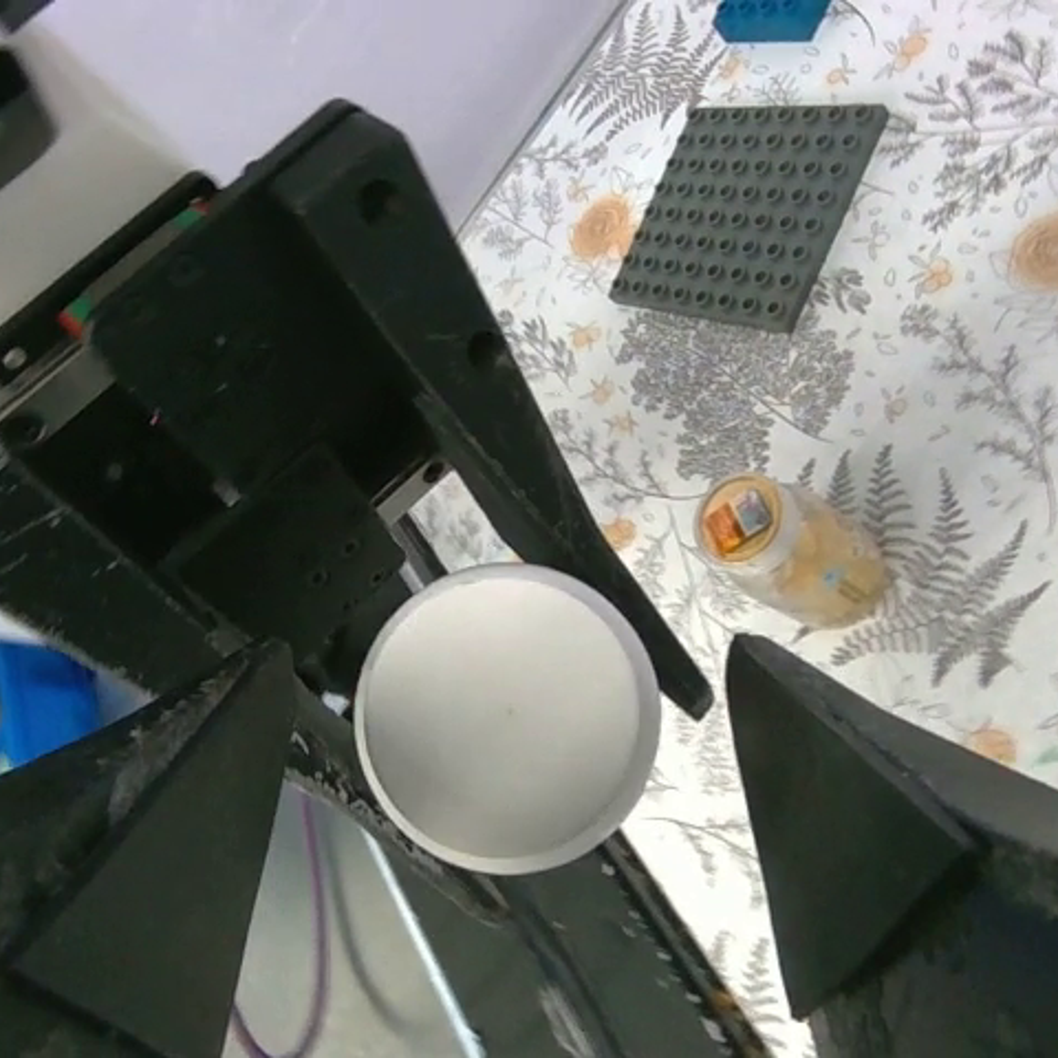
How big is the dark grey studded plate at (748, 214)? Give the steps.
Physical span ≈ 12.8 cm
Opposite edges: (699, 318), (792, 106)
Span in the image = √((792 - 699)² + (318 - 106)²) = 232 px
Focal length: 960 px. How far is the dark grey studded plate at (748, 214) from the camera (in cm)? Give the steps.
Depth = focal length · physical span / span in the image = 960 · 12.8 / 232 = 53.0 cm
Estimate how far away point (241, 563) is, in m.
0.195
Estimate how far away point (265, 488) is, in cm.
18.9
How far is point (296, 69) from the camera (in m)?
0.671
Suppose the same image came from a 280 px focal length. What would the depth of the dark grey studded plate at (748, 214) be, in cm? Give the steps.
Depth = focal length · physical span / span in the image = 280 · 12.8 / 232 = 15.4 cm
